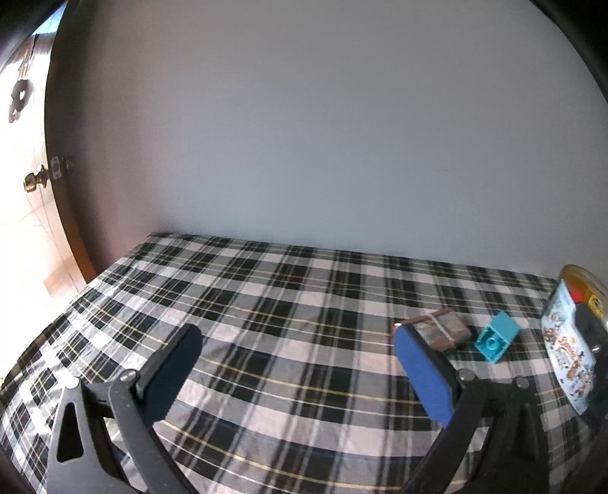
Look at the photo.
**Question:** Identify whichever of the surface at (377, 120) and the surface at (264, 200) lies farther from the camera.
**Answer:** The surface at (264, 200).

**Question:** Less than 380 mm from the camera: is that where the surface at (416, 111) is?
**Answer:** Yep.

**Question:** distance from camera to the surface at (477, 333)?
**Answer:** 179 mm.

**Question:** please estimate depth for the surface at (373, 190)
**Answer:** 281 mm.

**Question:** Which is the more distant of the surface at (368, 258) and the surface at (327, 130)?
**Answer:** The surface at (368, 258).

